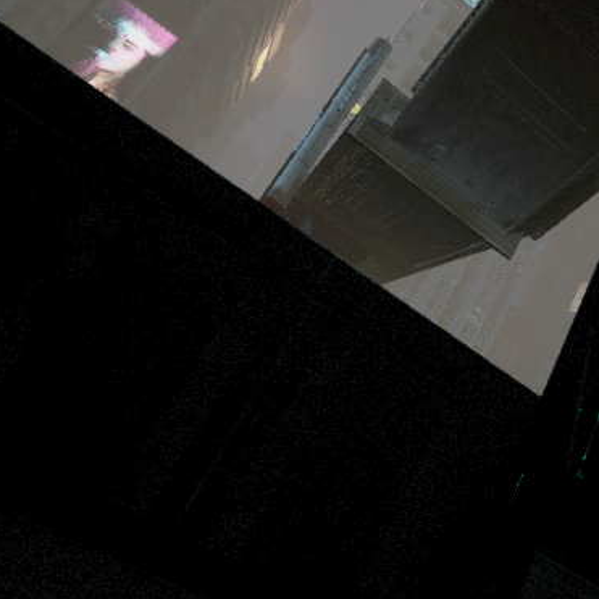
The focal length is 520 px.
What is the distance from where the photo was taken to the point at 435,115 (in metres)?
12.1

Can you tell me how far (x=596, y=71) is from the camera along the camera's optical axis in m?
10.3

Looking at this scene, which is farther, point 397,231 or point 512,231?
point 397,231

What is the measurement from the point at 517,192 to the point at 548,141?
1540 mm

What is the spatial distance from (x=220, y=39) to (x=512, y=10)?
192 feet

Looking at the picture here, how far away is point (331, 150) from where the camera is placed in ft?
53.8

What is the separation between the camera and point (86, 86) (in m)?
3.07

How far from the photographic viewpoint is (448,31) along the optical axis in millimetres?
72331

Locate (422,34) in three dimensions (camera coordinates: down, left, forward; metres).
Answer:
(-39.85, -18.72, 74.52)

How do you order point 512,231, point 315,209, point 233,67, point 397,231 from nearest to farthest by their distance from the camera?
point 512,231, point 397,231, point 315,209, point 233,67

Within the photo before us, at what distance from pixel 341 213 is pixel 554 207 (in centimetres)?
758

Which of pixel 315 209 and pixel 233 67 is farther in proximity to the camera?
pixel 233 67

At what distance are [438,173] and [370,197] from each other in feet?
10.4

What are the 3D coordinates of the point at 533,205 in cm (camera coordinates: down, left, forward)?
(-251, -620, 1274)

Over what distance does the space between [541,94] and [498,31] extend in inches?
67.7

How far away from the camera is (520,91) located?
11069mm

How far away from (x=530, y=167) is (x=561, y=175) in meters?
0.79

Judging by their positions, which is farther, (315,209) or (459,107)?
(315,209)

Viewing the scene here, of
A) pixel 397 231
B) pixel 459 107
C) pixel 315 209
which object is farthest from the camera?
pixel 315 209

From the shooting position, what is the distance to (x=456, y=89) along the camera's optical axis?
11561 millimetres

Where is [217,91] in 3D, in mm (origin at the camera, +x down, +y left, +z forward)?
(-28647, 10503, 72525)

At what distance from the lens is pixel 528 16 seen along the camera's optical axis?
10086 millimetres

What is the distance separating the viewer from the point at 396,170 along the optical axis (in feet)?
42.4
